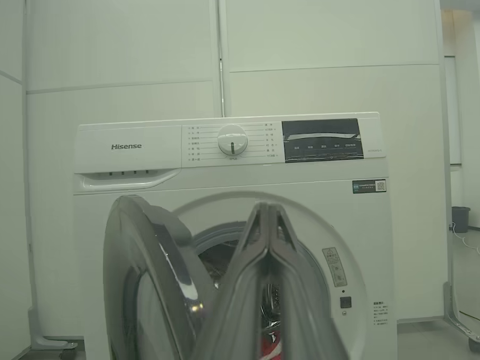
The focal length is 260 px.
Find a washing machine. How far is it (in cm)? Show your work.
Pixel: (175, 177)
Edge pixels: (75, 246), (391, 235)
Size in the image = sqrt((391 - 75)^2 + (246 - 235)^2) = 316 px
Actual size ≈ 52.6 cm
Distance = focal length * actual size / size in the image = 260 * 52.6 / 316 = 43.3 cm
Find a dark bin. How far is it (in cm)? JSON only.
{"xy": [459, 211], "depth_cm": 248.7}
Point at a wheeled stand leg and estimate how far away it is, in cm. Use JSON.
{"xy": [476, 342], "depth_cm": 87.3}
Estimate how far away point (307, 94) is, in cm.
95.1
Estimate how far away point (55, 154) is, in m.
0.943
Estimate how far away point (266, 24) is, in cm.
92.6
